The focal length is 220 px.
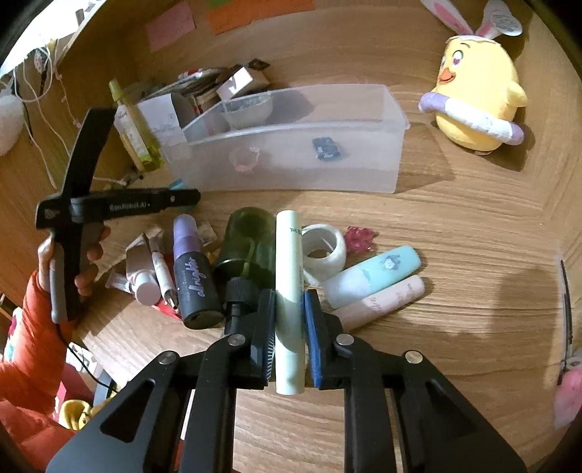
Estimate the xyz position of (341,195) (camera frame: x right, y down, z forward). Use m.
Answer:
(0.053, -0.045, 0.212)

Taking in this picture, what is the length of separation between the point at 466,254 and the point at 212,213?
0.253 m

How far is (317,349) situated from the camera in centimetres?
7.4

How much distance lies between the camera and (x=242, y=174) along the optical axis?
230 mm

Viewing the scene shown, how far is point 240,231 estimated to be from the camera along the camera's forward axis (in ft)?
0.493

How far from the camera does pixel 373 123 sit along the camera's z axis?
14.7 centimetres

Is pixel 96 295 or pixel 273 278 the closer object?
pixel 273 278

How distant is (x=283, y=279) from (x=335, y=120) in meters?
0.274

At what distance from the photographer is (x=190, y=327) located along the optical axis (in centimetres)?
11.7

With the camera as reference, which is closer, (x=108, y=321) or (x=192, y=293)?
(x=192, y=293)

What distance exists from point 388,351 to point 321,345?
0.070m

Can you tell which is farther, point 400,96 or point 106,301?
point 400,96

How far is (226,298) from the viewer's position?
12.3cm

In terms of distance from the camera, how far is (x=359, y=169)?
7.41 inches

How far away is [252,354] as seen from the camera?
7.3 cm

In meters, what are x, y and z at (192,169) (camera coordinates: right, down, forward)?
(-0.109, -0.084, 0.235)

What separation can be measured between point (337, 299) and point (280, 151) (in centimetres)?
13.8

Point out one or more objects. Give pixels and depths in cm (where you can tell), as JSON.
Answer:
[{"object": "white tape roll", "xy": [324, 251]}, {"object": "dark green bottle", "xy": [249, 244], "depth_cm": 14.2}, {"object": "pale green tube", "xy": [289, 277], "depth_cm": 11.9}]
